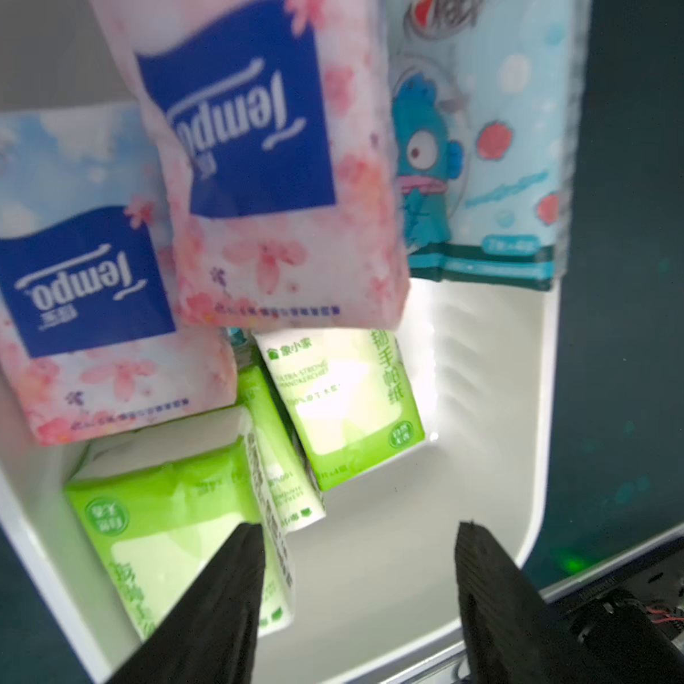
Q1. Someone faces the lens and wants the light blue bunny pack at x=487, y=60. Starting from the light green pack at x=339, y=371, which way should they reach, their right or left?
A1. left

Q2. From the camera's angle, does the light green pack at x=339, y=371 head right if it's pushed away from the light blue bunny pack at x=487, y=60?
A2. no

